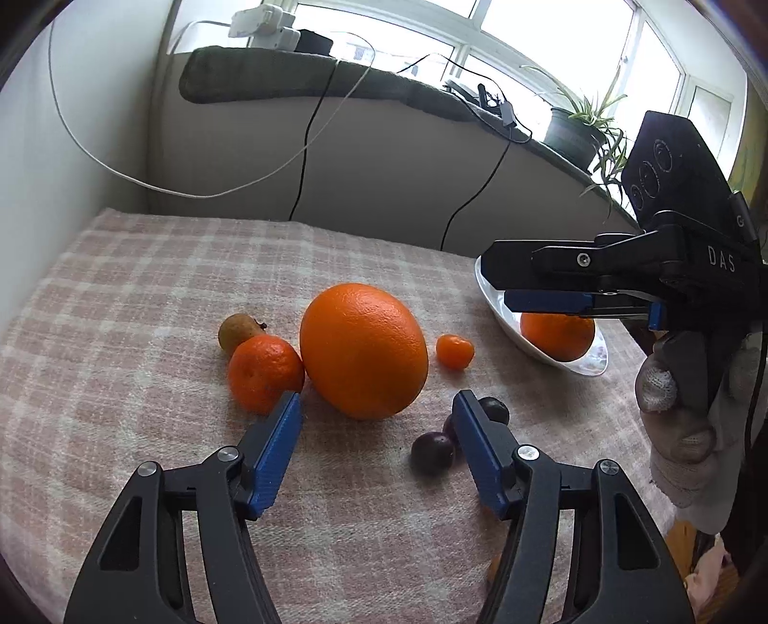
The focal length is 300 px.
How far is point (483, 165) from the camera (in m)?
0.405
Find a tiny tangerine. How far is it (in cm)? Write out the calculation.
Pixel: (454, 352)
Opposite edges: (435, 349), (474, 356)
Size in the image = √((474 - 435)² + (356 - 349)²) = 40 px
Real size ≈ 2.9 cm
Depth = focal length × real size / size in the image = 300 × 2.9 / 40 = 21.8 cm
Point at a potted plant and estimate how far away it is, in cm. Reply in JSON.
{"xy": [576, 135], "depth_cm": 42.3}
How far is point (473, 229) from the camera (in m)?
0.486
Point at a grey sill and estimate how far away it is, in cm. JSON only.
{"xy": [307, 82], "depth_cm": 27.8}
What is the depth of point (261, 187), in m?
0.362
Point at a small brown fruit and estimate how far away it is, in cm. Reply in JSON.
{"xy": [239, 330], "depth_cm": 15.2}
